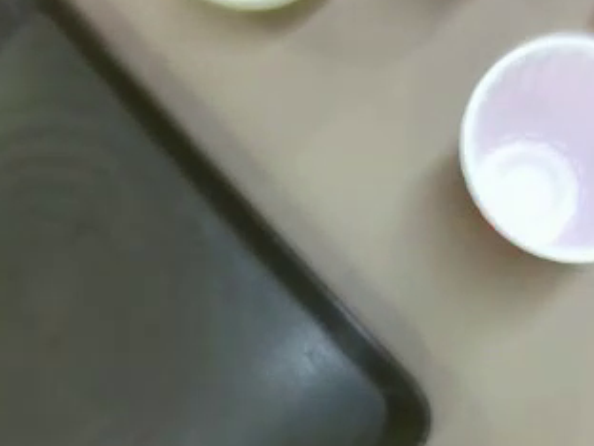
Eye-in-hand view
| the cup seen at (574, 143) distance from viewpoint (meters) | 0.372 |
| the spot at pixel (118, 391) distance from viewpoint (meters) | 0.369 |
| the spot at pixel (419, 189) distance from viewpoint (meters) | 0.388 |
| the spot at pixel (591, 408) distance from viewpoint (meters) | 0.375 |
